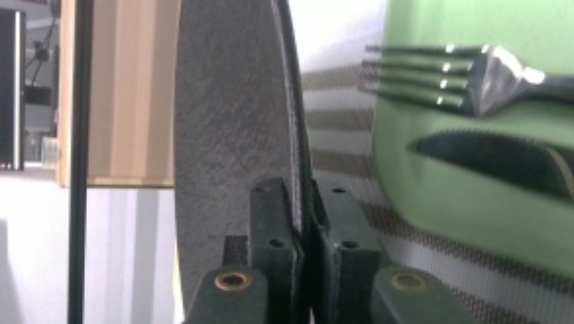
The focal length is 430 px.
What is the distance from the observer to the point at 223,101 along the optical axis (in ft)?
0.586

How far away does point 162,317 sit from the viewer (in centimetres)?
149.2

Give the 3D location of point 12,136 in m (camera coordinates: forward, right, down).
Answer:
(1.594, -1.074, -0.102)

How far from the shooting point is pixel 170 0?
1488 millimetres

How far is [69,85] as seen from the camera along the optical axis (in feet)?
3.987

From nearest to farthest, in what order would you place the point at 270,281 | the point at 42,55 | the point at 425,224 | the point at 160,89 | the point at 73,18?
the point at 270,281 < the point at 425,224 < the point at 73,18 < the point at 160,89 < the point at 42,55

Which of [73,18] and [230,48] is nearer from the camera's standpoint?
[230,48]

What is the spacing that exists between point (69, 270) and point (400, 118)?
1.145m

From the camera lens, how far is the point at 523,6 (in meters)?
0.147

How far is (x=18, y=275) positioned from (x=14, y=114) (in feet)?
2.235

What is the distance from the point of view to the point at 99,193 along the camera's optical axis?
1387 mm

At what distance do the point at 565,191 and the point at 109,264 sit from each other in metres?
1.490

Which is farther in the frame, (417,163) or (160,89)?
(160,89)

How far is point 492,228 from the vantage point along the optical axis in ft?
0.485

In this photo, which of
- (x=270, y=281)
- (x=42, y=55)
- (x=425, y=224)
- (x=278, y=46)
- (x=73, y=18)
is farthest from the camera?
(x=42, y=55)

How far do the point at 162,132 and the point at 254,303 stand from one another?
1500 millimetres

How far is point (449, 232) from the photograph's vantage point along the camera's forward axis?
15.9 cm

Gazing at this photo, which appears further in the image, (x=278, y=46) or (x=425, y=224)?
(x=425, y=224)

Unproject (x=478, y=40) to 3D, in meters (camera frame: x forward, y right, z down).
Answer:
(0.160, 0.068, -0.043)

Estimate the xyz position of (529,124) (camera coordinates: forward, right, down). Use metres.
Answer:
(0.142, 0.077, -0.012)

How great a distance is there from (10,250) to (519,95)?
146.3cm

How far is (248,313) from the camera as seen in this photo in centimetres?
6.4

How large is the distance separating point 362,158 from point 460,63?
0.066 metres
